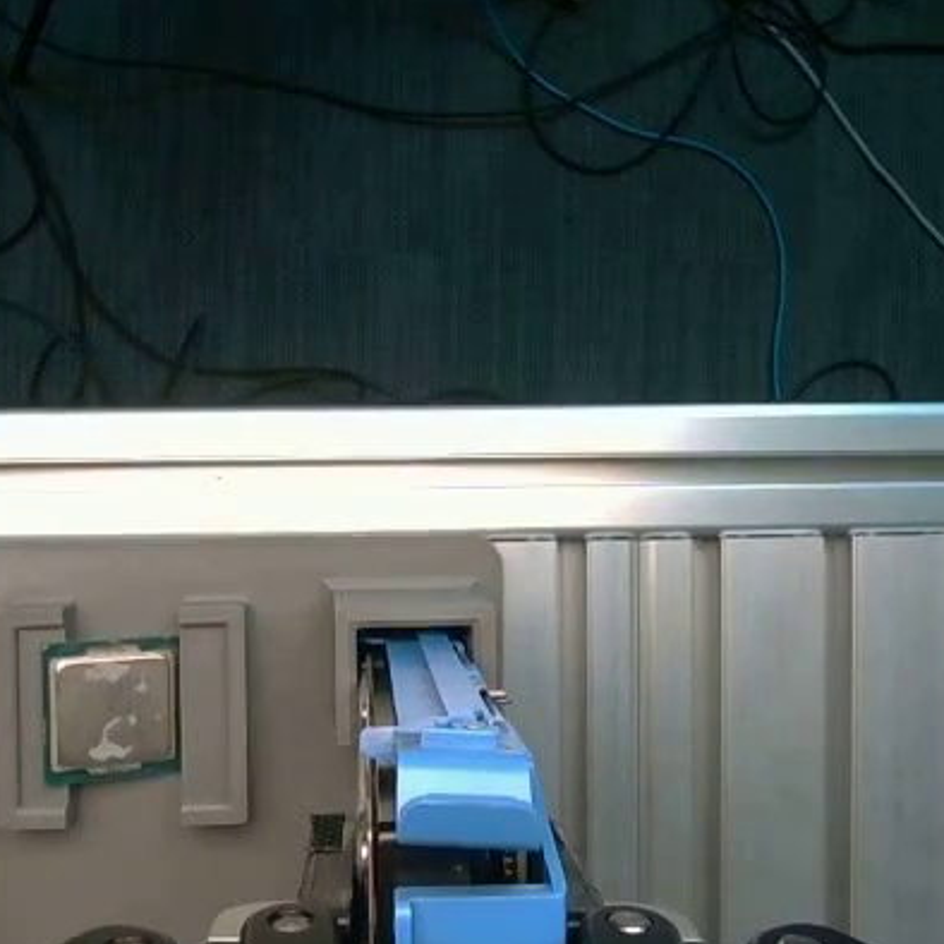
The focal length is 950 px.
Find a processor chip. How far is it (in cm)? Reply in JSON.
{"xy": [111, 705], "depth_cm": 25.1}
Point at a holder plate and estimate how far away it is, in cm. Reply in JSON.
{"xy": [271, 585], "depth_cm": 26.0}
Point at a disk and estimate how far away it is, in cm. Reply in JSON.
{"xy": [463, 827], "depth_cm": 11.5}
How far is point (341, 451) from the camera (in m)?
0.271
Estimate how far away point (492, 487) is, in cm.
27.3
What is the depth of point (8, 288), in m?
1.089
